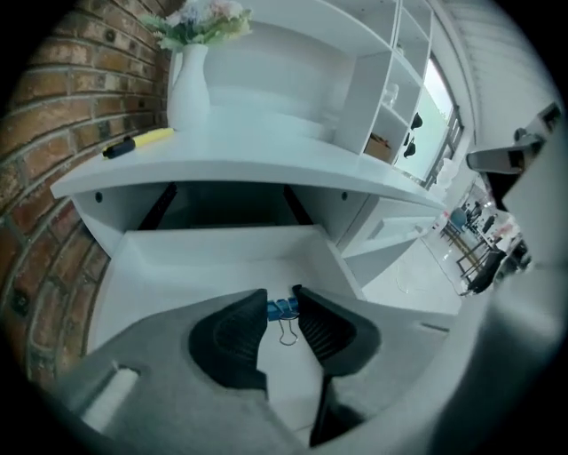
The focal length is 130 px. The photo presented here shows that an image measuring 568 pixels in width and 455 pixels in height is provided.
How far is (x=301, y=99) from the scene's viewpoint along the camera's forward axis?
0.55 m

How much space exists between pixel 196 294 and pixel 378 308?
0.775 feet

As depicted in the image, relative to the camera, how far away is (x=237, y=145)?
127mm

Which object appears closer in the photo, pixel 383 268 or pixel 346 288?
pixel 346 288

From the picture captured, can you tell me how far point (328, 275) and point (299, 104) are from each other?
79.8 cm

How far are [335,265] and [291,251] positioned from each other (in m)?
0.09

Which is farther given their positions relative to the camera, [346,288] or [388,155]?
[388,155]

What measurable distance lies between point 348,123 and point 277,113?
35.7cm

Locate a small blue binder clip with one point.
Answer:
[285, 309]

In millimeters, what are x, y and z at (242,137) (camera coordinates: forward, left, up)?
(183, 62, 135)

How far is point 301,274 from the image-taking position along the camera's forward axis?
0.25 meters

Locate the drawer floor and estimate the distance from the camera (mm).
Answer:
[222, 259], 221 mm

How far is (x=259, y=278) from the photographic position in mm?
226

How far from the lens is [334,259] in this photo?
200mm

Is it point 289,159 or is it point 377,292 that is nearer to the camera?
point 289,159

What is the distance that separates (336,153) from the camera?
0.872 ft

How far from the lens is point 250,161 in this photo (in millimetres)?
88

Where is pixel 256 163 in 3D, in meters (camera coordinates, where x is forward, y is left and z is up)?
(0.091, 0.019, 0.043)

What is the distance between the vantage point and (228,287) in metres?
0.20
